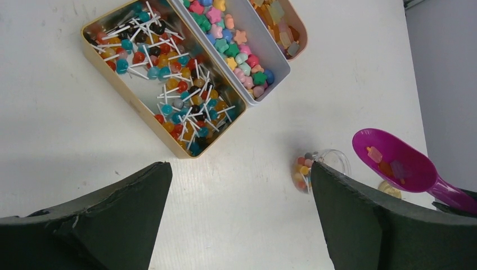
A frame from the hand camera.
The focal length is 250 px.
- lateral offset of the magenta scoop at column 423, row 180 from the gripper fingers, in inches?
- right 9.8 in
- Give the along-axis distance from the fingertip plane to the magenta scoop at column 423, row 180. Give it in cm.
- 8.6 cm
